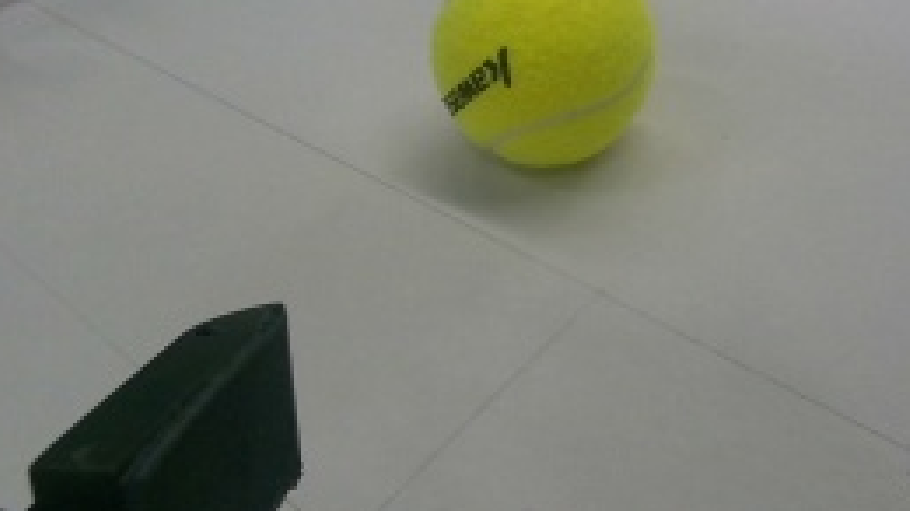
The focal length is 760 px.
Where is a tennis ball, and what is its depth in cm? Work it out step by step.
Pixel: (544, 33)
Edges: (432, 50), (652, 50)
Span in the image = 652 − 432 = 220 px
Physical span ≈ 6.3 cm
Depth = focal length × physical span ÷ span in the image = 760 × 6.3 ÷ 220 = 21.8 cm
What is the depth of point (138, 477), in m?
0.062
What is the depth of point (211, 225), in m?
0.239
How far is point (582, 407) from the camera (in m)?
0.183
